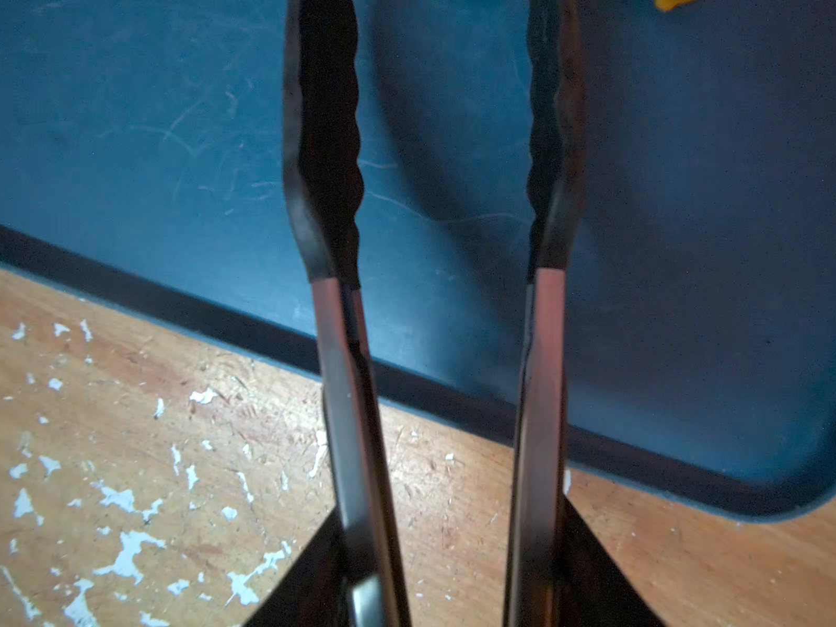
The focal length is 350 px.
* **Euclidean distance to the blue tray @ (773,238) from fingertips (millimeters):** 139
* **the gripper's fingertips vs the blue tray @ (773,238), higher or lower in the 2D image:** lower
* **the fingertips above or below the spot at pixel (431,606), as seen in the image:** above
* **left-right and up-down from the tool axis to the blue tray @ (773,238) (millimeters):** right by 114, up by 52
